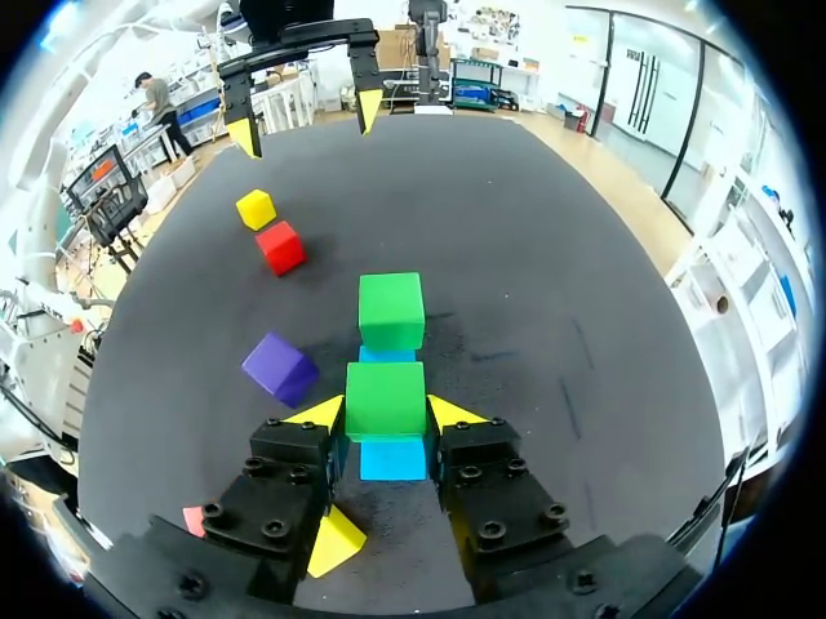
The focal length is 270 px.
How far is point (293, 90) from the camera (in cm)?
208.0
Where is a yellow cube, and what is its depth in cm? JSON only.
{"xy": [256, 209], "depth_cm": 24.9}
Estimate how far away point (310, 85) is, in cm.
253.8
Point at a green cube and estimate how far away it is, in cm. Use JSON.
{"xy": [391, 306], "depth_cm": 12.6}
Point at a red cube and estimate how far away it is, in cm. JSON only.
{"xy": [282, 248], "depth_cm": 20.5}
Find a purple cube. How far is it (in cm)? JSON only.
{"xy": [276, 366], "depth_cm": 13.9}
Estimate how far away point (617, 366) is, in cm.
15.5
